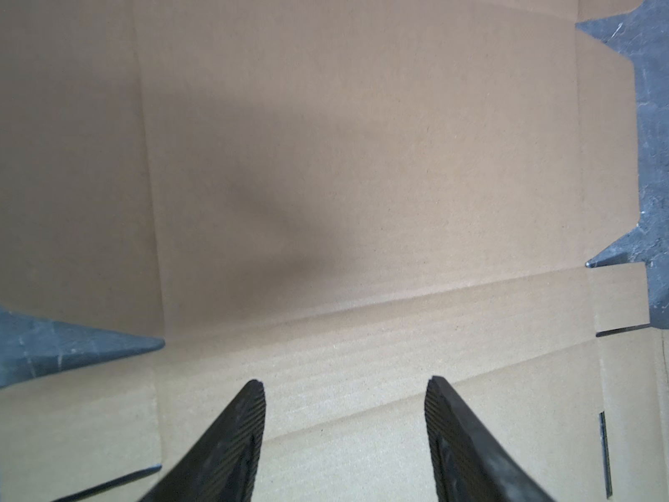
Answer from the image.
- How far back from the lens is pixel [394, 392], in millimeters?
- 159 millimeters or so.
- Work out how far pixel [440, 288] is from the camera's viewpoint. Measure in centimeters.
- Estimated at 16.6 centimeters.
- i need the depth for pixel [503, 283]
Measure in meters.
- Its depth is about 0.178 meters.
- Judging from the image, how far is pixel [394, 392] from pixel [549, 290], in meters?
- Just about 0.128 meters.
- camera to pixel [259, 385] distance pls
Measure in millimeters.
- 98 millimeters, roughly.
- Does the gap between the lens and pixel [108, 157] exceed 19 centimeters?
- no
